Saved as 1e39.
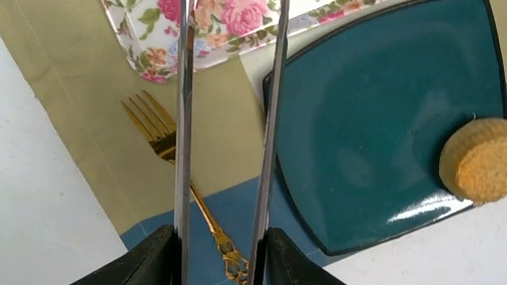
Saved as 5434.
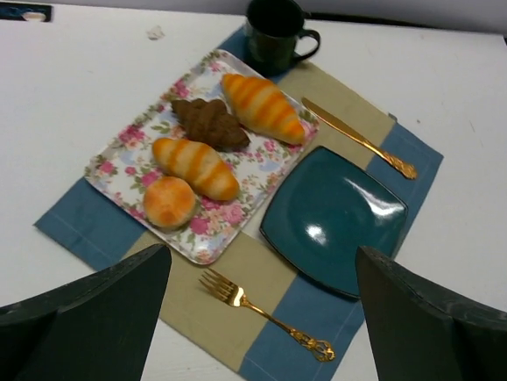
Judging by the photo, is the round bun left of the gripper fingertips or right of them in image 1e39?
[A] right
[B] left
A
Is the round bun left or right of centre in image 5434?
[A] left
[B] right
A
